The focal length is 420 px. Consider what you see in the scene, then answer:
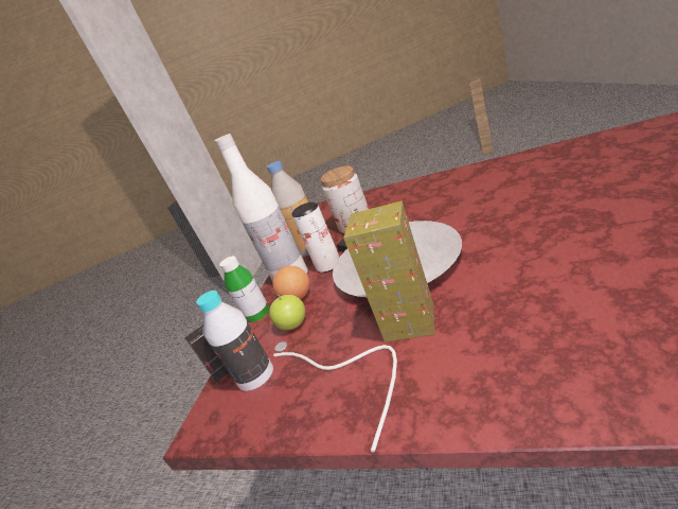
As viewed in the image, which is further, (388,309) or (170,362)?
(170,362)

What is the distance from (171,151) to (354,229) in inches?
63.69

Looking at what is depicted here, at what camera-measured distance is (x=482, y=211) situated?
0.816m

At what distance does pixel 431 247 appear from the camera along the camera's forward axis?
761 millimetres

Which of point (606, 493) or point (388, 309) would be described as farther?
point (606, 493)

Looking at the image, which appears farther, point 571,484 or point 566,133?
point 566,133

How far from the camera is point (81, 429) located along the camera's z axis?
5.545 feet

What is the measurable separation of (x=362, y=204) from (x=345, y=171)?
7.9cm

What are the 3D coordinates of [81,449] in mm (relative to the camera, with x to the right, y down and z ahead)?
(-978, 737, 1590)

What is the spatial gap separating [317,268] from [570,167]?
54.8cm

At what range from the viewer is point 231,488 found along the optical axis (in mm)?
1212

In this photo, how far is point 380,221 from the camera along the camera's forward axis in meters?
0.520

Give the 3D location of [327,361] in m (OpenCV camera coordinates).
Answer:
(-0.016, 0.154, 0.608)

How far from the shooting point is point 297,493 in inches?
44.32

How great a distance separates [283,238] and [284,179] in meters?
0.133

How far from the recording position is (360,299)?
0.709m

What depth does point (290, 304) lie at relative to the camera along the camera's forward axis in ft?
2.227
